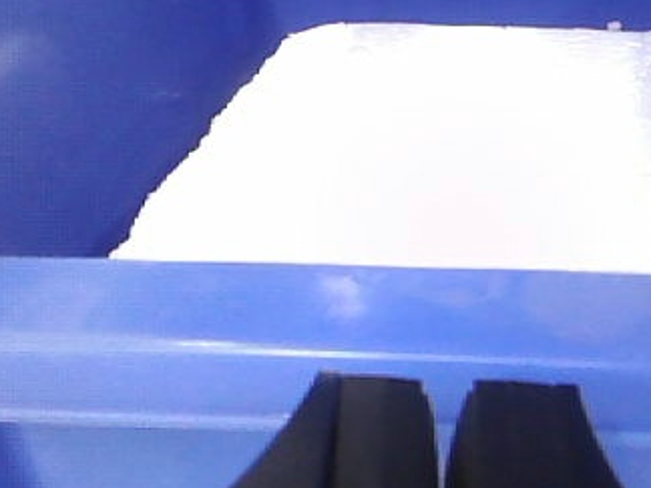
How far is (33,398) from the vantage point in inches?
5.69

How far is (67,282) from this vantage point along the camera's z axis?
0.149 metres

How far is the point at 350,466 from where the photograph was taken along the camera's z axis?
9.4 cm

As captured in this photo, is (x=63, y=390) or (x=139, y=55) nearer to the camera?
(x=63, y=390)

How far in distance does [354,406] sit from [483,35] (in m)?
0.440

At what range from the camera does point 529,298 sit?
12.9 cm

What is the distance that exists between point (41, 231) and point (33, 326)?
0.225 metres

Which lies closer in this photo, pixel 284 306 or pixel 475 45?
pixel 284 306

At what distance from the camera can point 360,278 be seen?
137 millimetres

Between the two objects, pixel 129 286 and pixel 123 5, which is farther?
pixel 123 5

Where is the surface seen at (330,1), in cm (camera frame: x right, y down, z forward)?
(0.3, -14.3, 58.2)

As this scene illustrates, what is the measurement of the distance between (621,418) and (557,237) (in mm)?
198

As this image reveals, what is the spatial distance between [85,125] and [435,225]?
149 mm

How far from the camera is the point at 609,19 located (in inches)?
22.89

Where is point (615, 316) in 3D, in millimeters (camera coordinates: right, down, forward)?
(38, 9, 126)

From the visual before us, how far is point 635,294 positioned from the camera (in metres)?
0.131

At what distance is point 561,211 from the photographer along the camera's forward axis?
327 mm

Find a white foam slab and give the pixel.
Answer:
(501, 153)
